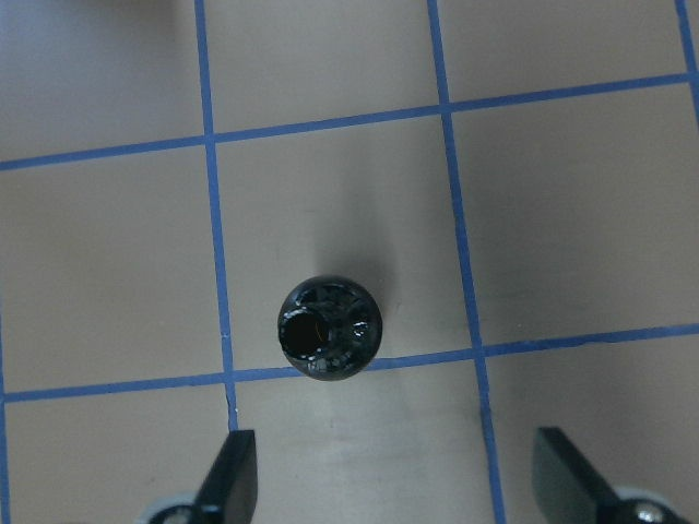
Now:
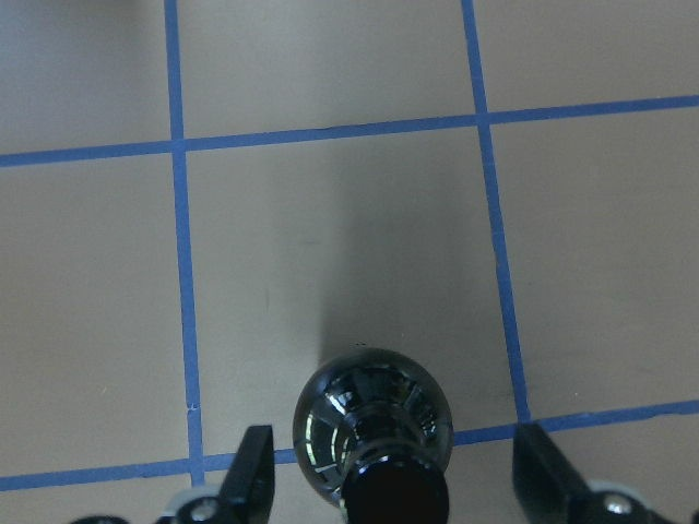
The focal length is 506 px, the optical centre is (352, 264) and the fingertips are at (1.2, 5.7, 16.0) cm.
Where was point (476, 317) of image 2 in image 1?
[439, 266]
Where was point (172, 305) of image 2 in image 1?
[208, 260]
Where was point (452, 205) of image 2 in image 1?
[421, 179]
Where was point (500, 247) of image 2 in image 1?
[459, 211]
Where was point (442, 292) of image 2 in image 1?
[412, 247]
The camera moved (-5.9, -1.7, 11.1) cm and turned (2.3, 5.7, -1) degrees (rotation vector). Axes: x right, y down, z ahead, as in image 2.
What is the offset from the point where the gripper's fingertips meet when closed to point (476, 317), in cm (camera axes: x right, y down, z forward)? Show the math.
Same point in image 1: (439, 266)
Lens distortion: small
With the camera's turn undone = (439, 266) rotated by (-2.3, -5.7, 1) degrees = (388, 287)
Parallax in x = 388 − 476 = -88 px
Pixels from centre = 388 − 352 = 36 px
Depth = (focal length × move right − pixels from centre × move ahead) ÷ parallax = (506 × (-5.9) − 36 × 11.1) ÷ (-88) = (-2985.4 − 399.6) ÷ (-88) = -3385 ÷ (-88) = 38.5 cm
Right of the camera = (x − centre x) × depth ÷ focal length = (476 − 352) × 38.5 ÷ 506 = 9.4 cm
Down from the camera = (y − centre y) × depth ÷ focal length = (317 − 264) × 38.5 ÷ 506 = 4.0 cm
From the fingertips = (right, down, depth) − fingertips = (9.4, 4.0, 38.5) − (1.2, 5.7, 16.0) = (8.2, -1.7, 22.5) cm
Would the fingertips close on that exact spot? no
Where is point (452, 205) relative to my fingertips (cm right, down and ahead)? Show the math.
Same point in image 1: (421, 179)
Lens distortion: small
With the camera's turn undone = (421, 179) rotated by (-2.3, -5.7, 1) degrees = (371, 201)
Parallax in x = 371 − 452 = -81 px
Pixels from centre = 371 − 352 = 19 px
Depth = (focal length × move right − pixels from centre × move ahead) ÷ parallax = (506 × (-5.9) − 19 × 11.1) ÷ (-81) = (-2985.4 − 210.9) ÷ (-81) = -3196.3 ÷ (-81) = 39.5 cm
Right of the camera = (x − centre x) × depth ÷ focal length = (452 − 352) × 39.5 ÷ 506 = 7.8 cm
Down from the camera = (y − centre y) × depth ÷ focal length = (205 − 264) × 39.5 ÷ 506 = -4.6 cm
From the fingertips = (right, down, depth) − fingertips = (7.8, -4.6, 39.5) − (1.2, 5.7, 16.0) = (6.6, -10.3, 23.5) cm
Would the fingertips close on that exact spot? no
